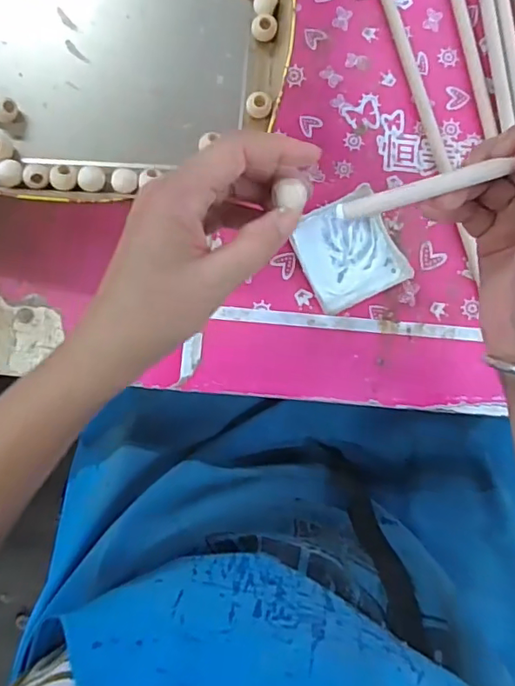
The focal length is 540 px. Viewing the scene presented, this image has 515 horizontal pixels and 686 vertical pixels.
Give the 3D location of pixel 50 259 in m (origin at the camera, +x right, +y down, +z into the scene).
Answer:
(-0.153, -0.063, 0.385)

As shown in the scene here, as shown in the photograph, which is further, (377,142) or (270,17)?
(377,142)

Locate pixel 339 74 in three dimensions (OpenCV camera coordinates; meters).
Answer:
(0.066, -0.215, 0.398)

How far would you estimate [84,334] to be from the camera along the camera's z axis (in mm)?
265

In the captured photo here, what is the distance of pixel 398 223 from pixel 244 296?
133 mm

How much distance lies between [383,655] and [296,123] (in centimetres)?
33.4

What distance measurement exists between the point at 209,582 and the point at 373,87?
0.362 m

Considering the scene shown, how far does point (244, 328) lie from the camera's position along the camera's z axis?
0.413m

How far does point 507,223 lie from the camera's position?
305 mm

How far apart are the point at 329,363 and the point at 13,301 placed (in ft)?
0.785

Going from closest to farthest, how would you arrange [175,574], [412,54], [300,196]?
[300,196], [175,574], [412,54]

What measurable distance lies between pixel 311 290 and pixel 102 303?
188mm

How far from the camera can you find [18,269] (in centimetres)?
38.7

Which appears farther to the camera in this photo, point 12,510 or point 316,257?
point 316,257

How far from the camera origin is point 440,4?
0.398m

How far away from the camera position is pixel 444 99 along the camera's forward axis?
15.98 inches

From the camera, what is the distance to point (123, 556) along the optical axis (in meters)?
0.427

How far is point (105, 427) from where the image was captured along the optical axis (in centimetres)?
48.0

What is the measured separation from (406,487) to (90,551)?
275mm

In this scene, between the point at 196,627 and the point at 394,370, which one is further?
the point at 394,370

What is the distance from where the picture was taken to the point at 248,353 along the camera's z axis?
1.358ft

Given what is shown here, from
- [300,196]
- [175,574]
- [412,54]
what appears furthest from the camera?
[412,54]

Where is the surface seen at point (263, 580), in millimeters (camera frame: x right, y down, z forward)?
(2, 131, 341)
